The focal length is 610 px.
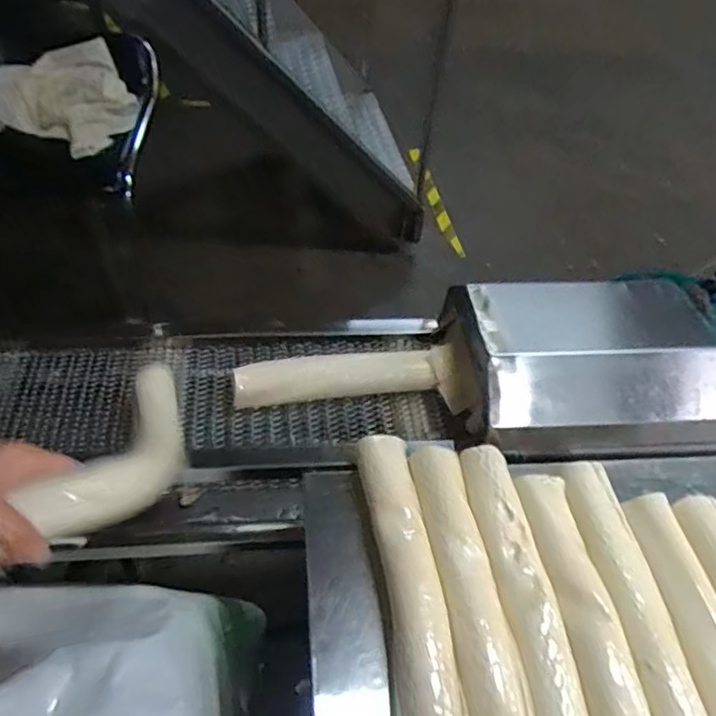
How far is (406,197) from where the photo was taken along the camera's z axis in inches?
81.19

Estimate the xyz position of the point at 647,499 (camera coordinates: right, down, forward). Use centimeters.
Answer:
(27.0, 13.3, 57.4)

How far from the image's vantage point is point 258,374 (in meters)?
0.648

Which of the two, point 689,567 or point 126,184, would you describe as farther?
point 126,184

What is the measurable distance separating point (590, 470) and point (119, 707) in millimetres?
492

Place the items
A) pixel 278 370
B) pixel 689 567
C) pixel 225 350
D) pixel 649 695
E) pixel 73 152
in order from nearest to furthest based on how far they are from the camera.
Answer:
pixel 649 695
pixel 689 567
pixel 278 370
pixel 225 350
pixel 73 152

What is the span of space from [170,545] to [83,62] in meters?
1.159

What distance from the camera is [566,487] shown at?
58.3 cm

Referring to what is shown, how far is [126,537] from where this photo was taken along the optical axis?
0.652 m

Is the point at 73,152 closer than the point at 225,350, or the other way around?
the point at 225,350

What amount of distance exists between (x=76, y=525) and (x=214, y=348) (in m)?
0.326

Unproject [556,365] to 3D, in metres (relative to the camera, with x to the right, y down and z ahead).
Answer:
(0.195, 0.007, 0.604)

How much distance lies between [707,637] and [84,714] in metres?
0.549

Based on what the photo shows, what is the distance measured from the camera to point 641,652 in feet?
1.562

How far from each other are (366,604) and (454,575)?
8.4 cm

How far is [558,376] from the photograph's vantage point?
0.605 meters

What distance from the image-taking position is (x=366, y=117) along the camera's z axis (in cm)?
223.8

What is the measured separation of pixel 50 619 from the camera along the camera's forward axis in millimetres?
665

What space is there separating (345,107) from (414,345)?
1.668 metres

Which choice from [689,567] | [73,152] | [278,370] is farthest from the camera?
[73,152]

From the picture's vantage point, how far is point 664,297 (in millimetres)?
658

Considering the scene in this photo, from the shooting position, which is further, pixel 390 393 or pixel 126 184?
pixel 126 184

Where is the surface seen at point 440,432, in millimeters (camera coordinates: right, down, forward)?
(88, 81, 654)
